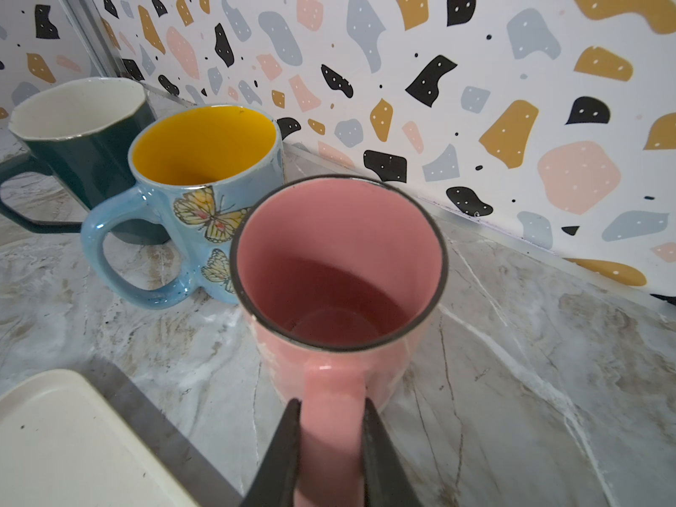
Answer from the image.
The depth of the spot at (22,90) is 0.43 metres.
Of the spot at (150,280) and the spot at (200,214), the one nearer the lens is the spot at (200,214).
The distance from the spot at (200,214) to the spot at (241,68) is 0.30 metres.
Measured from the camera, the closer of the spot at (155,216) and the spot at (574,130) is the spot at (155,216).
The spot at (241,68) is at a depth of 0.36 metres.
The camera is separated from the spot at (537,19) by 0.20 metres.
